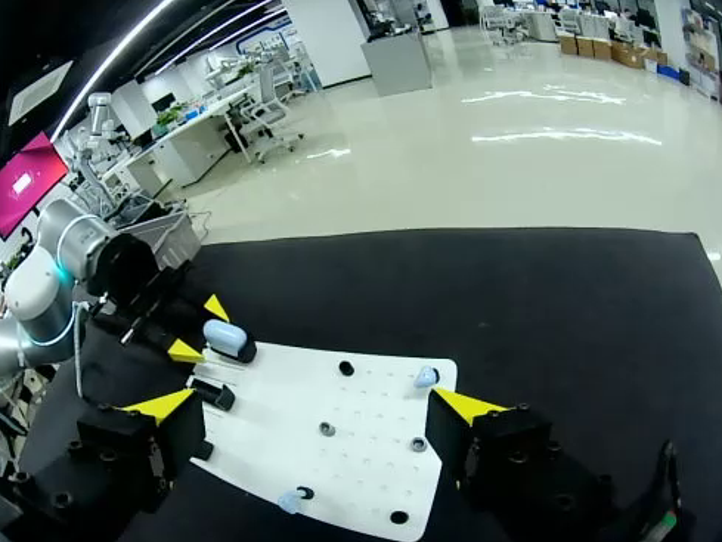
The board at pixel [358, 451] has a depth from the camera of 0.2 meters.
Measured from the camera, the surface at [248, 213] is 2.3 meters away.
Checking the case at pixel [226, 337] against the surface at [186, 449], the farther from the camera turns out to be the case at pixel [226, 337].
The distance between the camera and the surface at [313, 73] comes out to 4.6 meters.
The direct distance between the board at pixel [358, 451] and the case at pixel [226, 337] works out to 0.2 meters.
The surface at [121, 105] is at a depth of 3.9 meters.
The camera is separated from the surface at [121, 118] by 4.0 meters.
